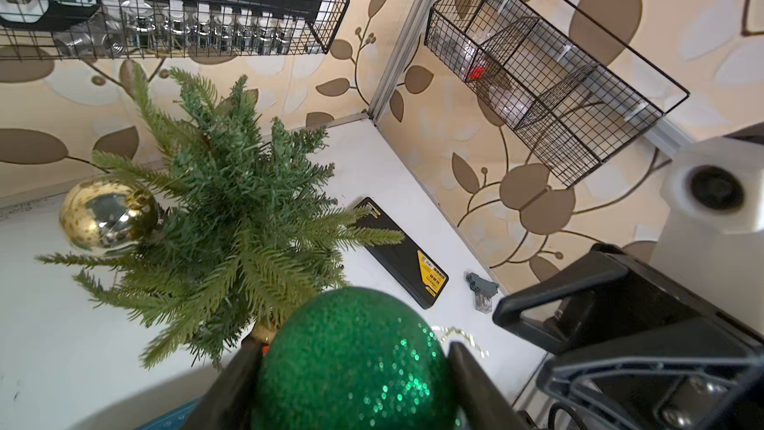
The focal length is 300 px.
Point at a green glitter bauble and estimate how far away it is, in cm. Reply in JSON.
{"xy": [354, 380], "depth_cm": 6.7}
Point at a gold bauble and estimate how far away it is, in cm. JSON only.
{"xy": [109, 210], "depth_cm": 20.9}
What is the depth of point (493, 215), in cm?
74.4
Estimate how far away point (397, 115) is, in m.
0.898
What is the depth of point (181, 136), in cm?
26.3
